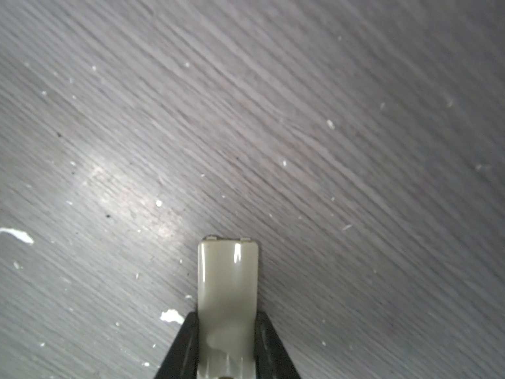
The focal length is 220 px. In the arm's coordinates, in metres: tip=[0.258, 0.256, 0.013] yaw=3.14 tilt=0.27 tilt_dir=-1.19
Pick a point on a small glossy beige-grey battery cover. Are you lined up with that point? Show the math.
Small glossy beige-grey battery cover: pixel (229, 278)
Spot straight below the gripper: (225, 322)
Offset right in the image ≈ 0.002 m
Offset up in the image ≈ 0.022 m
Image right, in the arm's axes = (cos(yaw), sin(yaw)) = (cos(3.14), sin(3.14)) = (-1.000, 0.002)
Image up, in the arm's axes = (-sin(yaw), cos(yaw)) = (-0.002, -1.000)
Move = offset right · image right + offset up · image up = 0.002 · (-1.000, 0.002) + 0.022 · (-0.002, -1.000) = (-0.002, -0.022) m
New position = tip + move = (0.258, 0.256) + (-0.002, -0.022) = (0.256, 0.234) m
Distance to move = √((-0.002)² + (-0.022)²) = 0.022 m
Lined up (within 0.02 m)? 0.022 ≥ 0.02, so no
